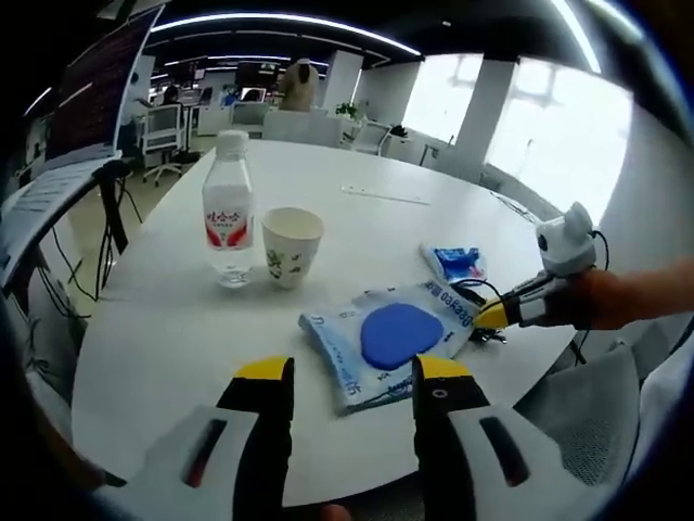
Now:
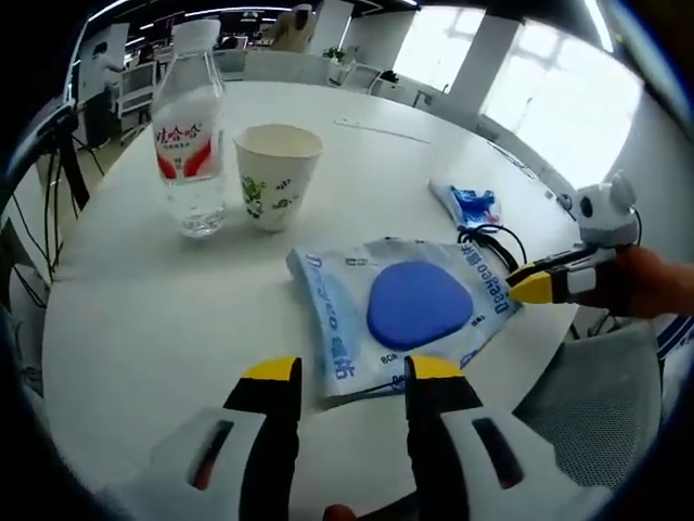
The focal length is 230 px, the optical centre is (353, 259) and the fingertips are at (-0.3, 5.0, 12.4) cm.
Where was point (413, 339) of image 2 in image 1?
[397, 360]
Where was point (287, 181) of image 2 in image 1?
[299, 255]
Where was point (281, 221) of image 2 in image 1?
[295, 281]
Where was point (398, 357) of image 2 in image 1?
[389, 374]
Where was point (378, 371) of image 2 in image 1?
[378, 386]
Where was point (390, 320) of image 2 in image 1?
[379, 349]
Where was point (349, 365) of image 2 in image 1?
[356, 385]
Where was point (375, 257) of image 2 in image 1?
[364, 306]
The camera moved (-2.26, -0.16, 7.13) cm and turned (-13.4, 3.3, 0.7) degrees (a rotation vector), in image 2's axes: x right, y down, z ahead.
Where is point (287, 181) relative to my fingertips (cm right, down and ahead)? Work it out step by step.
Match in image 1: (299, 255)
Lens distortion: too large to triangulate
Depth ≈ 15.8 cm
Right of the camera ≈ -4.8 cm
Down from the camera ≈ -5.7 cm
From the fingertips = (right, down, depth) - fingertips = (-4.8, -5.7, 15.8) - (-0.3, 5.0, 12.4) = (-4.5, -10.7, 3.4) cm
Would closing now pinch that exact spot? no
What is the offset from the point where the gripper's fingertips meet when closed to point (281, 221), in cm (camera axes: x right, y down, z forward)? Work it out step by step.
Match in image 1: (295, 281)
Lens distortion: small
Without the rotation = (295, 281) rotated by (13.4, -3.3, -0.7) degrees = (280, 228)
Shift in y = 228 - 221 = 7 px, too small to triangulate
Depth ≈ 19.3 cm
Right of the camera ≈ -6.3 cm
Down from the camera ≈ -3.3 cm
From the fingertips = (right, down, depth) - fingertips = (-6.3, -3.3, 19.3) - (-0.3, 5.0, 12.4) = (-6.0, -8.3, 6.9) cm
Would closing now pinch that exact spot? no
